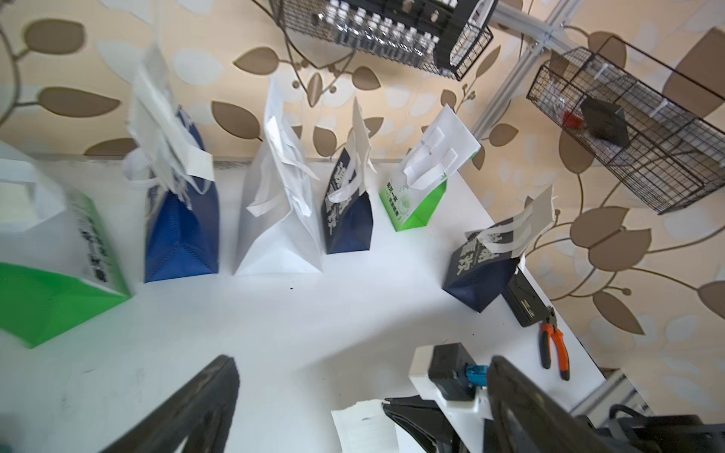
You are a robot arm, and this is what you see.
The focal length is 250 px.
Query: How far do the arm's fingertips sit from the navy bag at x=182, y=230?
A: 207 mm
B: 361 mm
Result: B
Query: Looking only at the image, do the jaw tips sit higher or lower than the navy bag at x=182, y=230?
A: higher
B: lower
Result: B
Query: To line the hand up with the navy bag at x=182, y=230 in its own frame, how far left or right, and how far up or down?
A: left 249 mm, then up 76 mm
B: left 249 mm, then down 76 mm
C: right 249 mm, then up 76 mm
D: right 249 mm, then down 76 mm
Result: B
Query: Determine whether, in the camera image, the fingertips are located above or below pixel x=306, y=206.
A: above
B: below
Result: B
